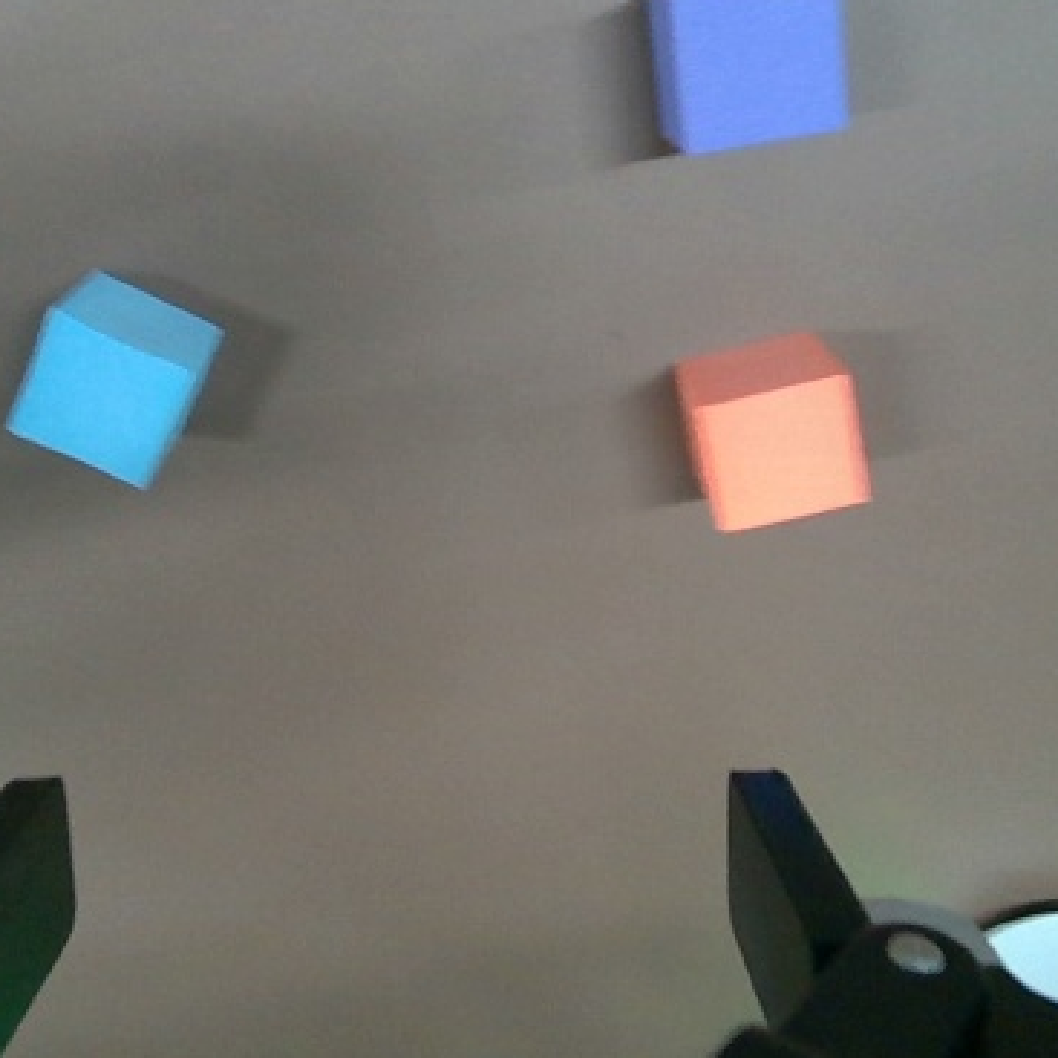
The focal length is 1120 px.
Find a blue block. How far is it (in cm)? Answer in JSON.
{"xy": [113, 376], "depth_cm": 44.6}
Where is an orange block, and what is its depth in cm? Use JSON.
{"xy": [771, 430], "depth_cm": 46.4}
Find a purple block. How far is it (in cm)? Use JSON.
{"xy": [750, 59], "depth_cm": 41.1}
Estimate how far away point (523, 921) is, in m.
0.638
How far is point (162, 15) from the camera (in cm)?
46.7
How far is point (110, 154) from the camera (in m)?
0.487
